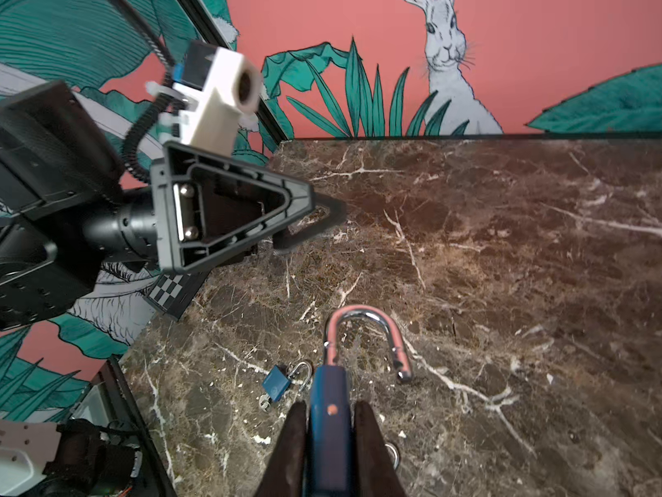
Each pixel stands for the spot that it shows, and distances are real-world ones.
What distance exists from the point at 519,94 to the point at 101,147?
0.546 m

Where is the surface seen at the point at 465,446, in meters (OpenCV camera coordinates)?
(0.140, 0.192, 0.285)

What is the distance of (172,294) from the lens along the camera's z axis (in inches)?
25.07

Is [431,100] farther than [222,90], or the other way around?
[431,100]

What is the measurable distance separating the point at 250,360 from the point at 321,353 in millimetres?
138

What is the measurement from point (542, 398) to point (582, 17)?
0.421 m

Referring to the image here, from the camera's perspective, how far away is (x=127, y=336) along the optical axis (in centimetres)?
69.5

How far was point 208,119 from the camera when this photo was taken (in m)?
0.197

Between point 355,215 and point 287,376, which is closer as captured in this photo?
point 287,376

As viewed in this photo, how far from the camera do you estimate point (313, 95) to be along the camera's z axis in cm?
68.6

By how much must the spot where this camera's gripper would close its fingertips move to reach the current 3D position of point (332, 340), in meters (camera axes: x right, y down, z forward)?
(0.003, -0.019, 0.016)

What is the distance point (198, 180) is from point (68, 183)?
0.101m

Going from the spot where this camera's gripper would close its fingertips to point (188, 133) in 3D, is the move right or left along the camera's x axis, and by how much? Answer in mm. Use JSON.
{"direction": "left", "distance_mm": 98}

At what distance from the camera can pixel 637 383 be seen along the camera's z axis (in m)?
0.254

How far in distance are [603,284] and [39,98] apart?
1.639 feet

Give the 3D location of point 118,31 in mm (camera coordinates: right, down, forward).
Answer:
(-438, -417, 578)

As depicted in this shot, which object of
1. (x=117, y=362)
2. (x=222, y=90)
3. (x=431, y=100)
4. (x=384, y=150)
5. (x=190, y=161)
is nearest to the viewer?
(x=190, y=161)

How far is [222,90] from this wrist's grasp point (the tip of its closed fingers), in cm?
19.9

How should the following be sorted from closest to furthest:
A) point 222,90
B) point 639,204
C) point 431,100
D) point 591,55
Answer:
point 222,90 → point 639,204 → point 591,55 → point 431,100

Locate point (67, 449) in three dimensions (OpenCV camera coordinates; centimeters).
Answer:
(-36.0, 25.6, 36.4)

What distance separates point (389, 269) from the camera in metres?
0.441

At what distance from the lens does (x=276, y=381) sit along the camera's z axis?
41.3 cm

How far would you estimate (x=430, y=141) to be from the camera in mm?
554

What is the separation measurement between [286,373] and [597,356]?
1.232ft

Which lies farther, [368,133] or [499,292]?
[368,133]

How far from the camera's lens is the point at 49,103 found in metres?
0.163

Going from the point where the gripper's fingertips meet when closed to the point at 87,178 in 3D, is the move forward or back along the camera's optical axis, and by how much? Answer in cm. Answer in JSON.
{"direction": "forward", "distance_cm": 8.7}
